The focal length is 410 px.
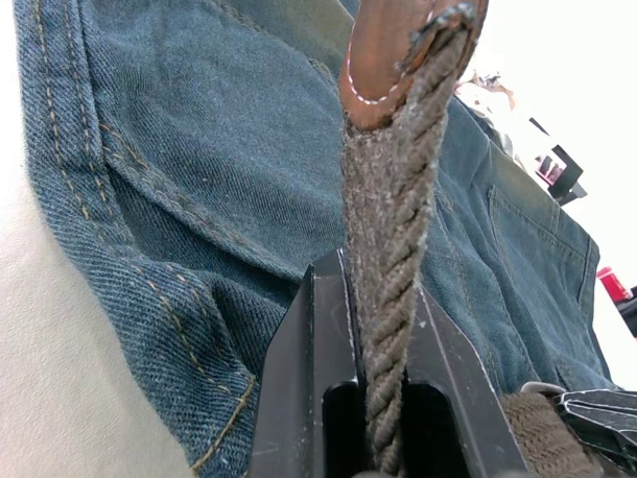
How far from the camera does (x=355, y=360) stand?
2.40 inches

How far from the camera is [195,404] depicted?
8.1cm

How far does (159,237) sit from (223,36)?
0.11m

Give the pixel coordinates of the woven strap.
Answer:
(390, 259)

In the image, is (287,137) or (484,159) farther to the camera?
(484,159)

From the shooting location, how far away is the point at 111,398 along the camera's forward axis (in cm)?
8.4

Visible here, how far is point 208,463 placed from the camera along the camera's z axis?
81 mm

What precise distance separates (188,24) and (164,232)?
0.10m

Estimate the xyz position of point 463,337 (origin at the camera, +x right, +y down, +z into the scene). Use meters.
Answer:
(0.025, 0.017, 0.070)

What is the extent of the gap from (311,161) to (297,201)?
0.123ft

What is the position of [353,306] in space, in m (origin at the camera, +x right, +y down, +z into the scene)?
(0.006, 0.012, 0.071)

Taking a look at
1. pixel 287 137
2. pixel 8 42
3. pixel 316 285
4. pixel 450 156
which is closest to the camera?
pixel 316 285

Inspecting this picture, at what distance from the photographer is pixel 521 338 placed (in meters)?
0.22

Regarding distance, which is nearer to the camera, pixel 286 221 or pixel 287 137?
pixel 286 221

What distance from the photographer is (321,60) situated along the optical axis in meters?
0.25

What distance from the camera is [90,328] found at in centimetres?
8.7

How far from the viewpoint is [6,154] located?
3.63 inches

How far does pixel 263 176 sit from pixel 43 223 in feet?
0.22
